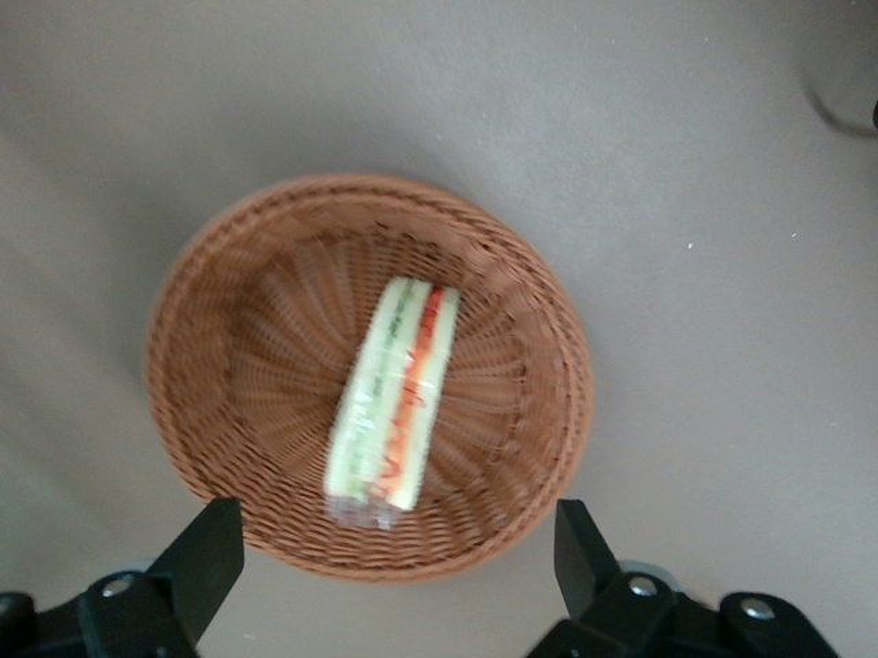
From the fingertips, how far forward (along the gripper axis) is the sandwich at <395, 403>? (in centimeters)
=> 14.2 cm
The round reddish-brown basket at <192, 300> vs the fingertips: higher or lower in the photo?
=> higher
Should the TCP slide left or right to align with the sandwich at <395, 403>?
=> left
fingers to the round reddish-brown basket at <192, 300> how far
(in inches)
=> 9.6 in
